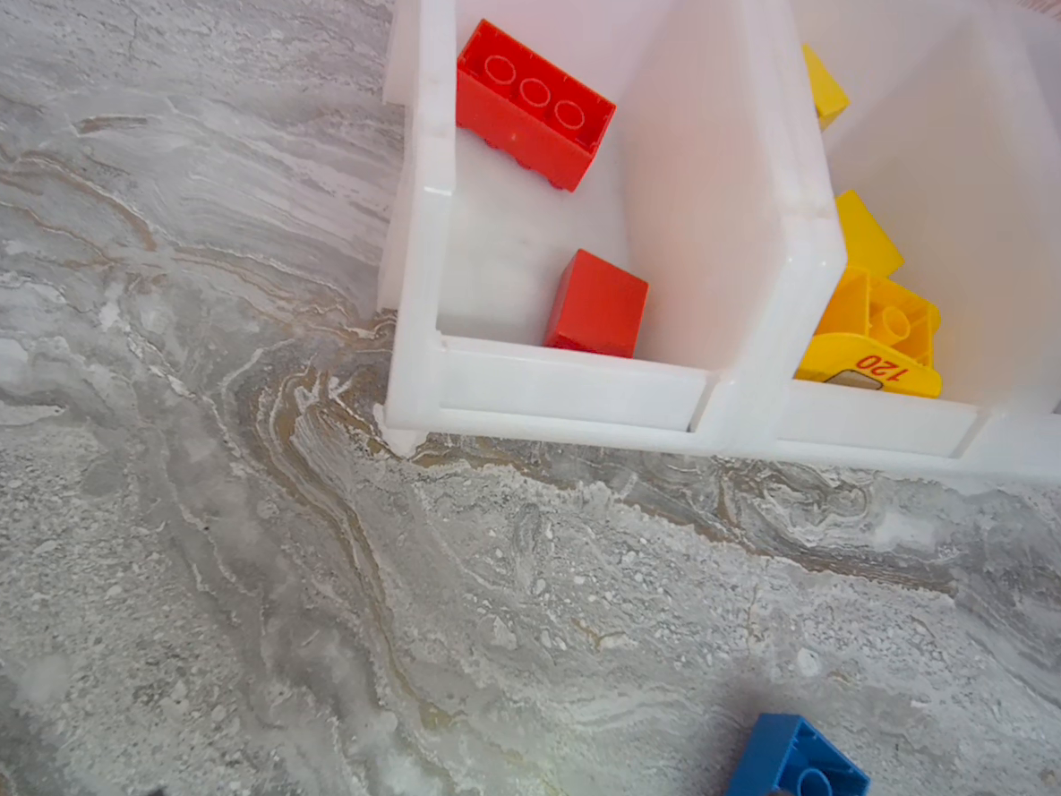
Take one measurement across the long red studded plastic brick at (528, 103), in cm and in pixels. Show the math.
True size ≈ 3.9 cm
Edge pixels: (499, 149), (553, 65)
Apparent size = √((553 − 499)² + (149 − 65)²) = 100 px
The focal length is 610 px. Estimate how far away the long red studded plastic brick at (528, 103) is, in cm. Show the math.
Distance = focal length × true size ÷ apparent size = 610 × 3.9 ÷ 100 = 23.8 cm
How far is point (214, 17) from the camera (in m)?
0.24
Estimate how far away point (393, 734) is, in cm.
18.7
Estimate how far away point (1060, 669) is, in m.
0.27
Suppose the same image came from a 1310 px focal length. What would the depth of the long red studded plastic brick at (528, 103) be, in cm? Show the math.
Distance = focal length × true size ÷ apparent size = 1310 × 3.9 ÷ 100 = 51.1 cm
